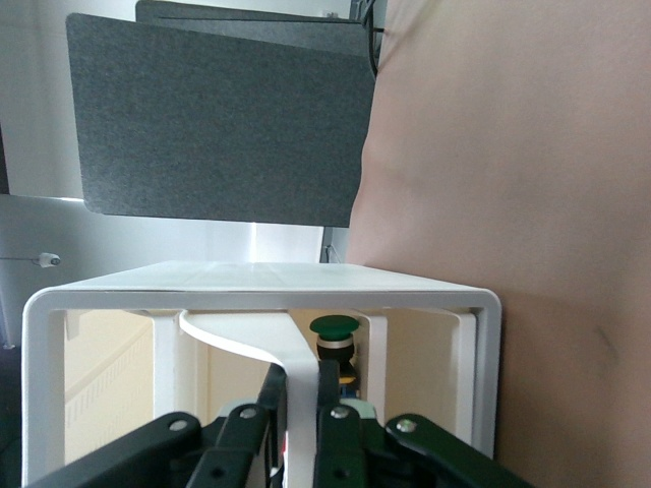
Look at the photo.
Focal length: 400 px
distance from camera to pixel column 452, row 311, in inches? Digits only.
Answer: 10.8
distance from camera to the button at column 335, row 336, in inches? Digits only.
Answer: 11.8
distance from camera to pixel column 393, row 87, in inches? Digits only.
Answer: 20.7
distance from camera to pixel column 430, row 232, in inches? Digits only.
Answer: 15.5
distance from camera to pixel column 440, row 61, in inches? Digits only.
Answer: 15.4
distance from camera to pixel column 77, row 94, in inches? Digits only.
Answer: 87.8
